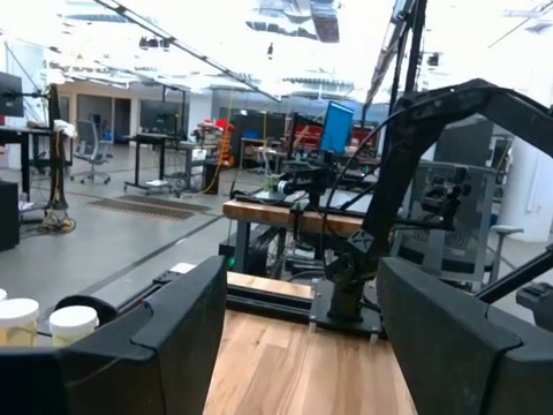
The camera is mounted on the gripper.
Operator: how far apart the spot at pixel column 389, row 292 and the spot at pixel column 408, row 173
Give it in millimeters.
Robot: 518 mm.
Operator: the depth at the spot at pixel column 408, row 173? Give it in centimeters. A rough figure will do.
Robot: 58 cm.
